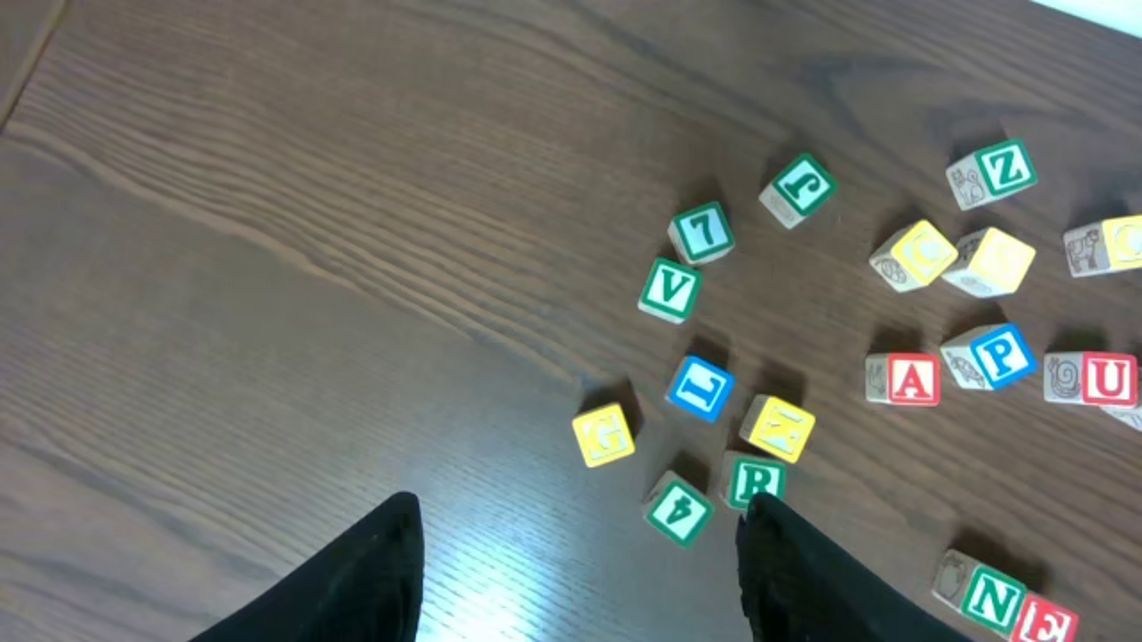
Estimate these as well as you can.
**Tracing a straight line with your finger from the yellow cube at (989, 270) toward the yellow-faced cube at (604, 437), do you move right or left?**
Left

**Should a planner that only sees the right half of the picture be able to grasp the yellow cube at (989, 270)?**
Yes

